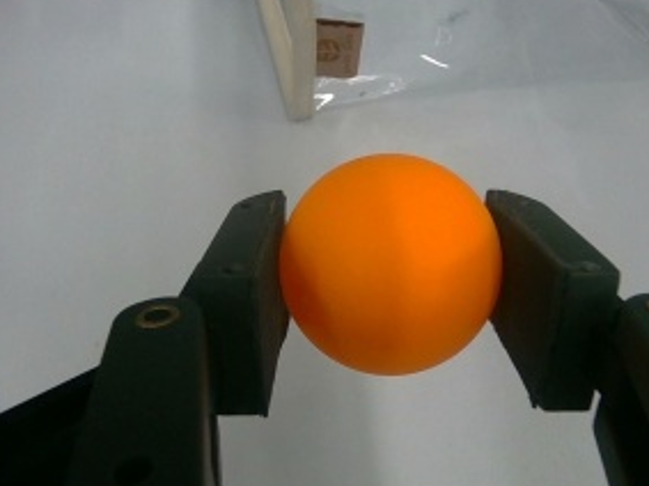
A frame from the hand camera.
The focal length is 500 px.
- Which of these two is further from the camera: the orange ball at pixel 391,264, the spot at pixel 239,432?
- the spot at pixel 239,432
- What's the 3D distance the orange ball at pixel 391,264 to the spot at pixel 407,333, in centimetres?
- 1.3 centimetres
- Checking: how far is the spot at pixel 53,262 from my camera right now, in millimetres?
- 221 millimetres
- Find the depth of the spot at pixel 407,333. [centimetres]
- 8.8 centimetres
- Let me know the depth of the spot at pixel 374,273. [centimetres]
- 8.6 centimetres
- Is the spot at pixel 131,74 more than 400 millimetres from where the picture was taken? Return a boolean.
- false
